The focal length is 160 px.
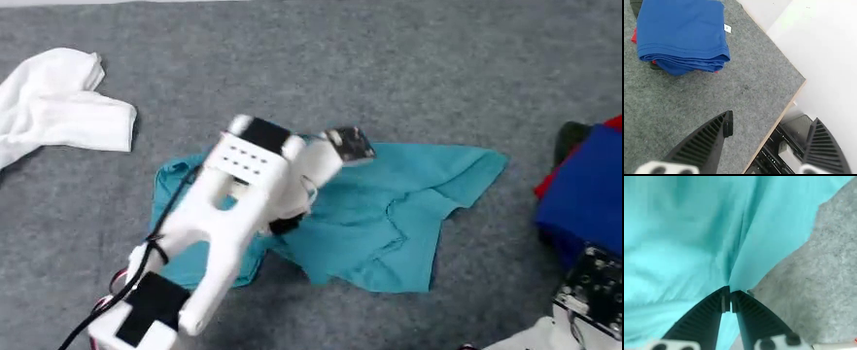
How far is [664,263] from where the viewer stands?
154 millimetres

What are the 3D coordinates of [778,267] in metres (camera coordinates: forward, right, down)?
(0.171, 0.041, 0.004)

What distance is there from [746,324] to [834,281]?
0.443 feet

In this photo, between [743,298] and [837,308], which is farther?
[837,308]

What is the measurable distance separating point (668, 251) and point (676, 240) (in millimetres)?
13

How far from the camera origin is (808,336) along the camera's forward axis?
0.216 m

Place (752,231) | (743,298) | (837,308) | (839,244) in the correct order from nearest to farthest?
(743,298)
(752,231)
(839,244)
(837,308)

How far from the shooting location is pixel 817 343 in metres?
0.222

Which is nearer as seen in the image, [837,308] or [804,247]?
[804,247]

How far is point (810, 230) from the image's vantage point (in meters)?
0.152

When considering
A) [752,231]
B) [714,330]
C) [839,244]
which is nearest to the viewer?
[714,330]

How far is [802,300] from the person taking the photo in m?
0.192

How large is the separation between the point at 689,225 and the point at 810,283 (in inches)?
5.44

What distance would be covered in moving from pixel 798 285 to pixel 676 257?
0.428 feet

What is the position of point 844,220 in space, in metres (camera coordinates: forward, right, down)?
(0.152, 0.096, -0.040)

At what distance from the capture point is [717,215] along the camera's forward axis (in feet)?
0.458

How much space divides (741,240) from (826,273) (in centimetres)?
10.1

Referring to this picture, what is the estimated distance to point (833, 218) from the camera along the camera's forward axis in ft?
0.496

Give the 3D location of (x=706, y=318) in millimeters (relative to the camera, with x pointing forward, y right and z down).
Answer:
(96, -19, 32)

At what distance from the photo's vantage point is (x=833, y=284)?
18.4cm

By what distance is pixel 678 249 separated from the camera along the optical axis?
15.0 centimetres

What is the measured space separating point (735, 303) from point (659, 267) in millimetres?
83

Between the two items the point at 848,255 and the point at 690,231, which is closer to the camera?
the point at 690,231
